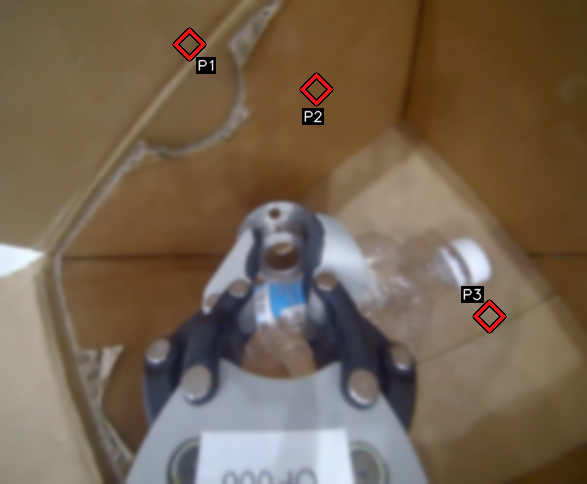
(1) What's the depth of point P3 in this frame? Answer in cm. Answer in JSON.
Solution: {"estimate_cm": 15.2}
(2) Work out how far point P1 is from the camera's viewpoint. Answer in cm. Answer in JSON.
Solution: {"estimate_cm": 7.4}
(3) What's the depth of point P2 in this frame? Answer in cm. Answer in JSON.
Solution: {"estimate_cm": 11.6}
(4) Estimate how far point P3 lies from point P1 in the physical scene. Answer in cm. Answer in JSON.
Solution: {"estimate_cm": 23.9}
